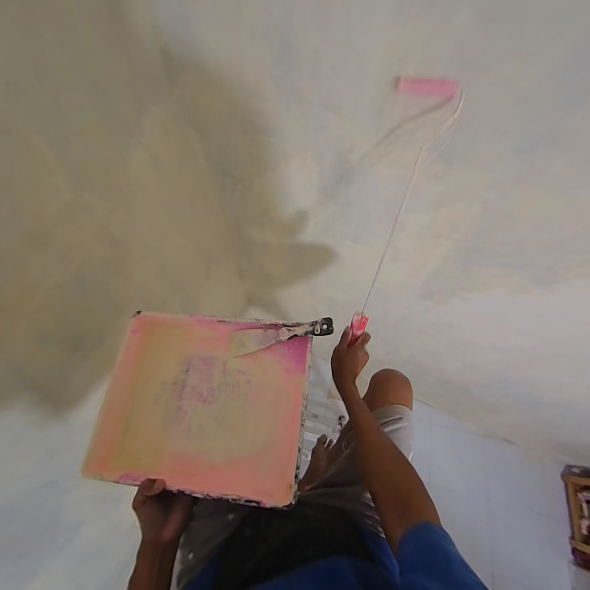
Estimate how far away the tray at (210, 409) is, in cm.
49.5
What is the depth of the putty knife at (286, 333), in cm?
50.2
